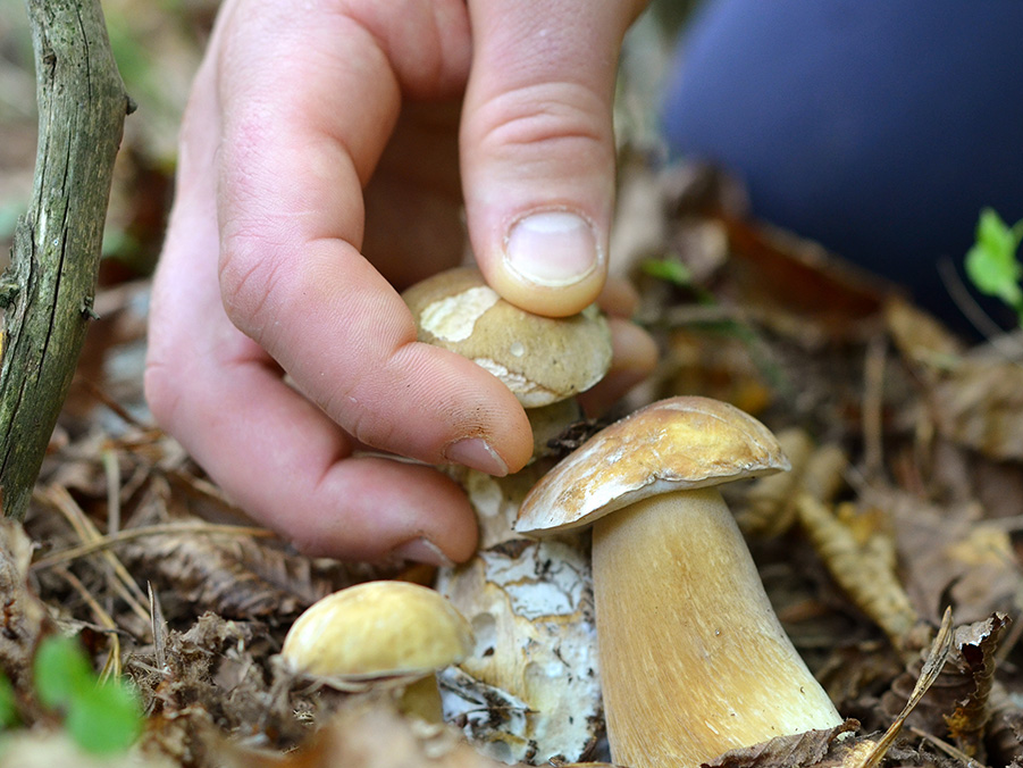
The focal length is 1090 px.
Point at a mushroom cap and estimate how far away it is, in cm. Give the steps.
Position in the image: (650, 462)
Opposite edges: (520, 507), (763, 425)
Span in the image = √((763 - 520)² + (507 - 425)²) = 256 px
Real span ≈ 4.1 cm
Depth = focal length × real span / span in the image = 1090 × 4.1 / 256 = 17.5 cm
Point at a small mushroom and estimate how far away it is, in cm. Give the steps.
Position in the image: (678, 587)
Opposite edges: (638, 410), (720, 752)
Span in the image = √((720 - 638)² + (752 - 410)²) = 352 px
Real span ≈ 5.7 cm
Depth = focal length × real span / span in the image = 1090 × 5.7 / 352 = 17.7 cm
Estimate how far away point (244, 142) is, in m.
0.190
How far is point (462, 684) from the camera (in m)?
0.187
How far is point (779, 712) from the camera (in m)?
0.173
